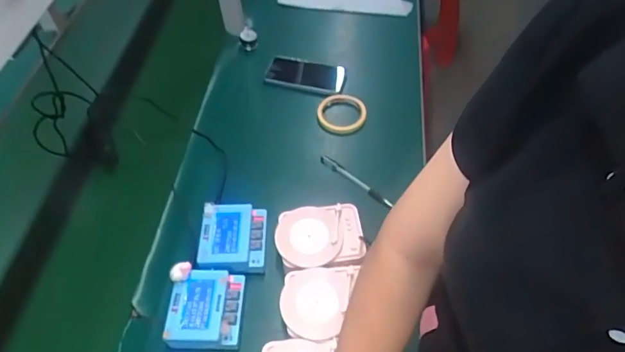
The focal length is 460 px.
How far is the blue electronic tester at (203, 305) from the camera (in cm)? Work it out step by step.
Endpoints: (167, 310), (242, 310)
Physical size ≈ 10.7 cm
Size in pixels = 242 - 167 = 75 px
Depth = focal length · physical size / size in pixels = 460 · 10.7 / 75 = 65.6 cm
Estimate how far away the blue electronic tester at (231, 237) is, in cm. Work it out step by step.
Endpoints: (199, 237), (265, 237)
Physical size ≈ 10.4 cm
Size in pixels = 265 - 199 = 66 px
Depth = focal length · physical size / size in pixels = 460 · 10.4 / 66 = 72.5 cm
